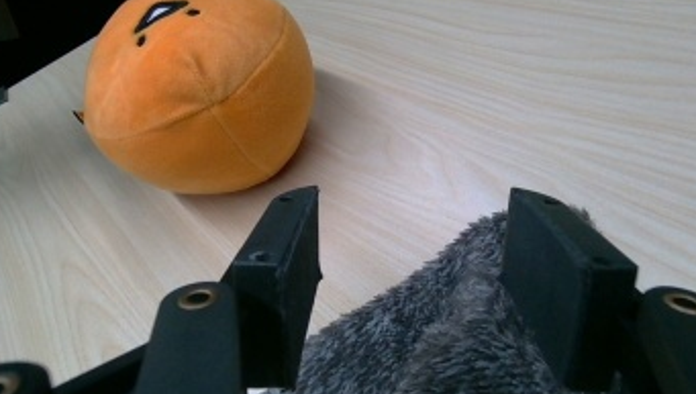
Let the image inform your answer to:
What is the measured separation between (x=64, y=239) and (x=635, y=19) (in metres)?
0.39

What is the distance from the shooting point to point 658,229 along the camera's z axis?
0.17 meters

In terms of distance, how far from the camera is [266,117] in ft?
0.70

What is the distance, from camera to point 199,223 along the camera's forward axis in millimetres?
261

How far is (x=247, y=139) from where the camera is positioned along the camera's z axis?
216 mm

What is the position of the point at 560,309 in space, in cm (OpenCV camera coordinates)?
(3.7, 1.9, 7.6)

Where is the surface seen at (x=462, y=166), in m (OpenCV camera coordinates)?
(0.059, -0.016, 0.227)

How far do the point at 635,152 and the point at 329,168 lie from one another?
15.6 cm

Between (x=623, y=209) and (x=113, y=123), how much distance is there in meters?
0.23

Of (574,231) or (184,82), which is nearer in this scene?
(574,231)

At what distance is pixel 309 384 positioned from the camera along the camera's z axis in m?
0.15

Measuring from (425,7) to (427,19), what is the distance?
0.02 m

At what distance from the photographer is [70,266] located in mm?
272

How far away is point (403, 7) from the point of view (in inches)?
14.23

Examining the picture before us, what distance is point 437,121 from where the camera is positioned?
255 millimetres

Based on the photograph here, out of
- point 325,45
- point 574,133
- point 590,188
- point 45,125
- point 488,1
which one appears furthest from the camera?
point 45,125

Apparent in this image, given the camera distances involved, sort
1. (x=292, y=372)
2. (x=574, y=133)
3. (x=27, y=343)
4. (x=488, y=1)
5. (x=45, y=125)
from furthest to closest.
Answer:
(x=45, y=125)
(x=488, y=1)
(x=27, y=343)
(x=574, y=133)
(x=292, y=372)

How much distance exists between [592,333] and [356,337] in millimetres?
97

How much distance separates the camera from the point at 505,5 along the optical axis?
12.43 inches

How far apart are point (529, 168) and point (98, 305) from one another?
0.770ft

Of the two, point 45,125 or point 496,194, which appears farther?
point 45,125

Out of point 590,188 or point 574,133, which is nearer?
point 590,188

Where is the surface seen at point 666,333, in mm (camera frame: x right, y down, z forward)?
(43, 18, 57)
